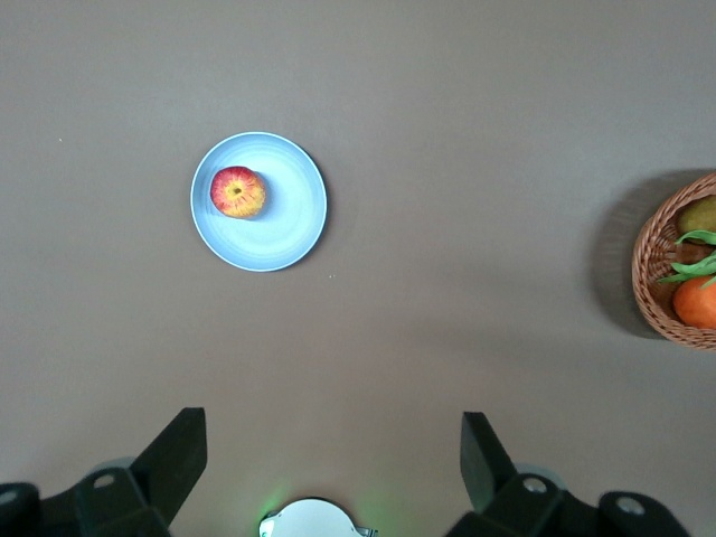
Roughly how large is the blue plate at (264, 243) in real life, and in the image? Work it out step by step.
Physical size ≈ 19.9 cm
Edge pixels: (258, 132), (258, 271)
Size in pixels = 271 - 132 = 139 px
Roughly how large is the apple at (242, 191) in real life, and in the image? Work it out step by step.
Physical size ≈ 7.3 cm
Edge pixels: (210, 191), (265, 191)
Size in pixels = 265 - 210 = 55 px
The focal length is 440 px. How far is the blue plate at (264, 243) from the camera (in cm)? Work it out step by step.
Distance from the camera = focal length × physical size / size in pixels = 440 × 19.9 / 139 = 63.0 cm
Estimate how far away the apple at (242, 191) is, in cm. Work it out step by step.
Distance from the camera = focal length × physical size / size in pixels = 440 × 7.3 / 55 = 58.4 cm
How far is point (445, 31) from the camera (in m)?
0.588
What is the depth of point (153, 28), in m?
0.608
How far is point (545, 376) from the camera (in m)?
0.676
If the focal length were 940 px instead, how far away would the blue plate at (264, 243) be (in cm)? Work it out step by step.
Distance from the camera = focal length × physical size / size in pixels = 940 × 19.9 / 139 = 134.6 cm
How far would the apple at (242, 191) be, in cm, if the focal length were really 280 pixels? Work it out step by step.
Distance from the camera = focal length × physical size / size in pixels = 280 × 7.3 / 55 = 37.2 cm
